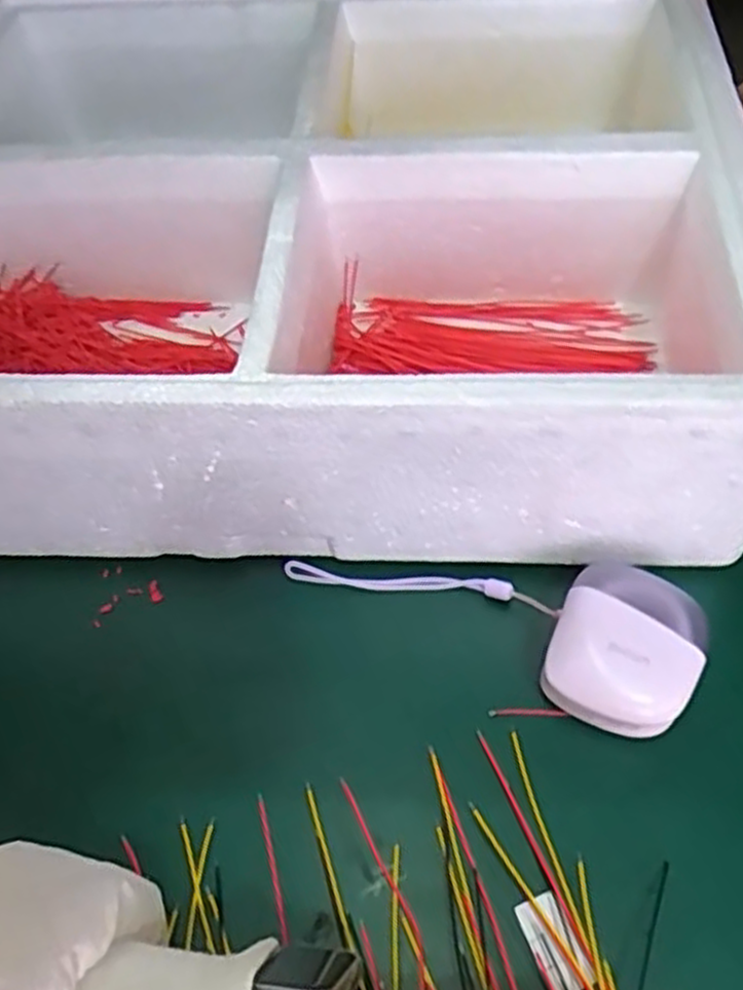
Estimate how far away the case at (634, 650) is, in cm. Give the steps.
Endpoints: (658, 576), (594, 727)
Physical size ~ 6.3 cm
Size in the image = sqrt((658 - 594)**2 + (727 - 576)**2) = 164 px
Focal length ~ 810 px
Distance = focal length * physical size / size in the image = 810 * 6.3 / 164 = 31.1 cm
